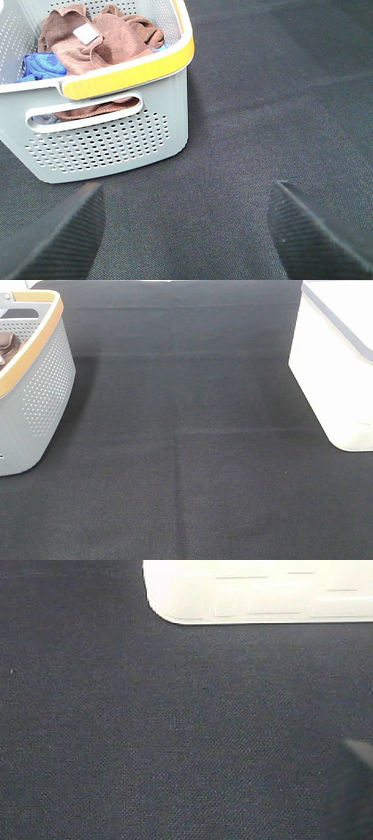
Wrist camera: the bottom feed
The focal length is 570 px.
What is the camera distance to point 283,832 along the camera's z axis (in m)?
0.375

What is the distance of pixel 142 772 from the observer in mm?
391

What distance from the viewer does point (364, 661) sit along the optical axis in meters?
0.451

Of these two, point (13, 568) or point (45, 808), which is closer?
point (45, 808)

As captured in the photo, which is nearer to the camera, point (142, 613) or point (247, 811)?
point (247, 811)

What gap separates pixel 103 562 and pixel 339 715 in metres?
0.233

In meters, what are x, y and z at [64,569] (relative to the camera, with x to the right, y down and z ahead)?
(-0.105, -0.112, 0.483)

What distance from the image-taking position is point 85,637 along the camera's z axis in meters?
0.447

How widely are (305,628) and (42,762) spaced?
23.0cm

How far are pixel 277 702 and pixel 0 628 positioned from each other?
0.728 feet

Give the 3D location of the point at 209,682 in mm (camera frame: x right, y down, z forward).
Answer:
(17, -13, 432)

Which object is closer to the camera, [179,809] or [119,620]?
[179,809]

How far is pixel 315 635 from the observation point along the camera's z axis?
1.515ft

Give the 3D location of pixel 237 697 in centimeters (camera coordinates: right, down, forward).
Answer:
(3.8, -0.2, 42.7)

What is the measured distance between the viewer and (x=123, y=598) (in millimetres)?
471

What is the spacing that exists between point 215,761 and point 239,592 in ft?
0.403

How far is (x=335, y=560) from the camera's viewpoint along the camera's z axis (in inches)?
15.39

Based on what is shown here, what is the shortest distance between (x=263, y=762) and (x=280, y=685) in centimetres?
6.5

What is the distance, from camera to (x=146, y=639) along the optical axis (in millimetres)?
449

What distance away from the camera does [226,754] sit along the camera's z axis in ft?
1.317

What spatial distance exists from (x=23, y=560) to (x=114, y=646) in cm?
12.5
